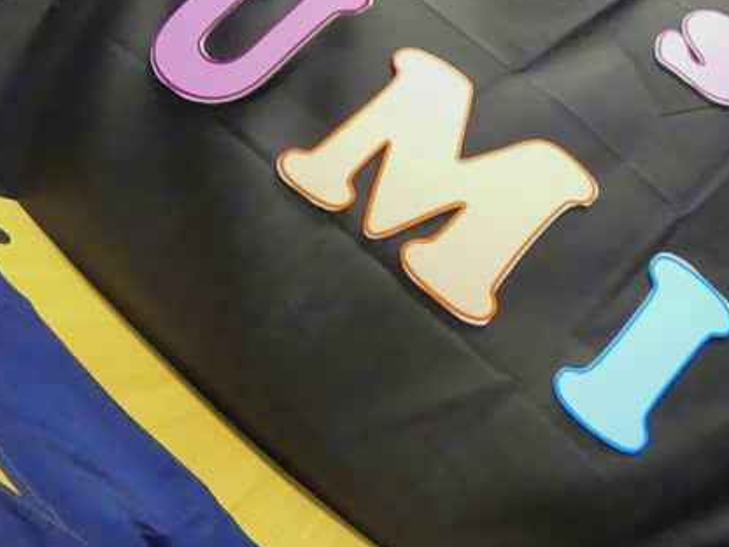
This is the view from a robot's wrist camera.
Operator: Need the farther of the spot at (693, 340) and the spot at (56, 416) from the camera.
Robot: the spot at (693, 340)
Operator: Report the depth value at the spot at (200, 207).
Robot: 79.6 centimeters
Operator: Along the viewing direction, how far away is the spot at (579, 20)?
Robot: 78.5 centimeters
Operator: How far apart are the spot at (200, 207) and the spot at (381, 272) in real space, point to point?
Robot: 28.7 centimeters
